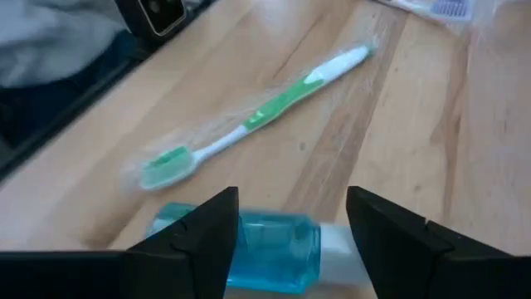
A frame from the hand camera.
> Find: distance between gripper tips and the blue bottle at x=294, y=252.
2.2 cm from the fingertips.
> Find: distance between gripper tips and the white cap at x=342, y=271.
3.6 cm from the fingertips.
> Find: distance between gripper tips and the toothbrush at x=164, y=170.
7.4 cm from the fingertips.
